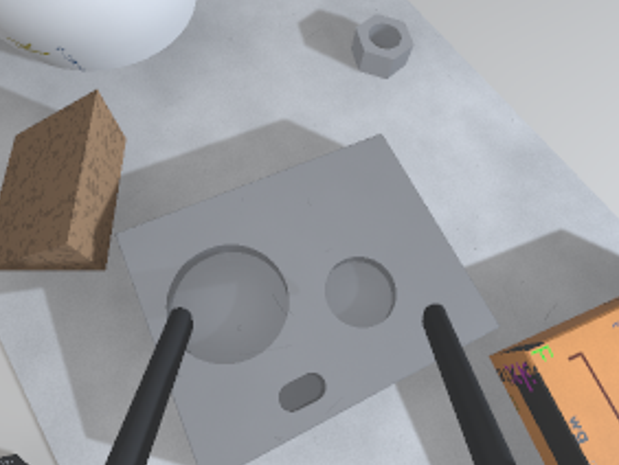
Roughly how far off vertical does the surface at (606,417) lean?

90°

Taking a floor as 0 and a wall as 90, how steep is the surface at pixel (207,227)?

0°

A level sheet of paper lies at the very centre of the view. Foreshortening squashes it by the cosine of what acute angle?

22°

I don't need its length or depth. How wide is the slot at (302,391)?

1 cm

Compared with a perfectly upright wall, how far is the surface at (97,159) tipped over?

0°

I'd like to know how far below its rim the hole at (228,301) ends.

1 cm

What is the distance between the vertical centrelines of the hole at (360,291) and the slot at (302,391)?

4 cm

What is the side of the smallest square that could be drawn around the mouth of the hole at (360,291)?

3 cm

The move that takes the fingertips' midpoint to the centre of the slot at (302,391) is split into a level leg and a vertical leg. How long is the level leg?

2 cm

